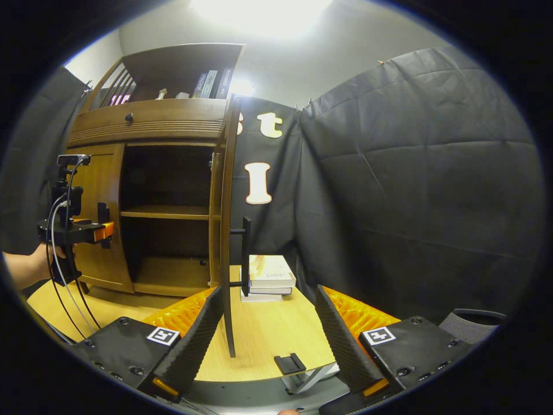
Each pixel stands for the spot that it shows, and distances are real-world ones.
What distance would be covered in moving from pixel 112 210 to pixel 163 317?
1.578 ft

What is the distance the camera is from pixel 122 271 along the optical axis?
0.383 m

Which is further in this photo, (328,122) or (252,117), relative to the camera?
(252,117)

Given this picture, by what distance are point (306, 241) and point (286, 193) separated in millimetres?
425

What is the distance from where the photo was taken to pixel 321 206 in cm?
105.6

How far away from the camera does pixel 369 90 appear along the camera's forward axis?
0.653 m

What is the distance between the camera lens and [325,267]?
3.127 feet

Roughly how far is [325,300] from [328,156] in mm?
990

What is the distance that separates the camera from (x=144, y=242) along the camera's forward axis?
69.1 cm

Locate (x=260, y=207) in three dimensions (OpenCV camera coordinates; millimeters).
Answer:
(-113, 2, 1282)

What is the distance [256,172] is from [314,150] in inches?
17.08

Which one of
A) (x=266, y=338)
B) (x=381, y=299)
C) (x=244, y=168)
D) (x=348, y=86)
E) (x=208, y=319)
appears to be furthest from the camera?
(x=244, y=168)

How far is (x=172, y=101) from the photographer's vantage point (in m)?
0.396

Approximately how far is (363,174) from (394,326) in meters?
0.777

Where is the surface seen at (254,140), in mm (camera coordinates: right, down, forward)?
(-157, -553, 1261)

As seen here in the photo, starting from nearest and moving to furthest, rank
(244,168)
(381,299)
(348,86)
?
(381,299) < (348,86) < (244,168)

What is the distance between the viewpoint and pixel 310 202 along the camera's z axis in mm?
1119

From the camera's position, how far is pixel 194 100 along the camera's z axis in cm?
42.0

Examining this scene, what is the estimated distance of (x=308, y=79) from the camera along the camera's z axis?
51.10 inches

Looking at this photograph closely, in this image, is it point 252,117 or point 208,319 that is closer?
point 208,319

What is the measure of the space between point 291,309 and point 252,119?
1.409 metres

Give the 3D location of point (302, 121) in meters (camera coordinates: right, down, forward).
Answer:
(0.212, -0.789, 1.345)

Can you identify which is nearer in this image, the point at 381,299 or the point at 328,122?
the point at 381,299
